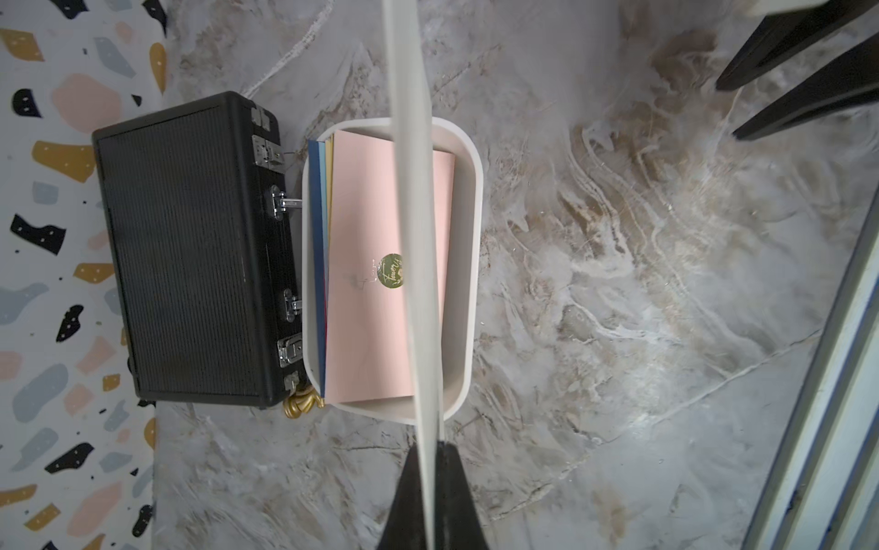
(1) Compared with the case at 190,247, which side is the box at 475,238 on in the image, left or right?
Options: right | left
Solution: right
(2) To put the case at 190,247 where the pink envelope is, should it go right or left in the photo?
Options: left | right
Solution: right
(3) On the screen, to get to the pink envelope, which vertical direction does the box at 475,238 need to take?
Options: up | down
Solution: down
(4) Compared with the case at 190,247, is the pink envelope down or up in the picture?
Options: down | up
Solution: down
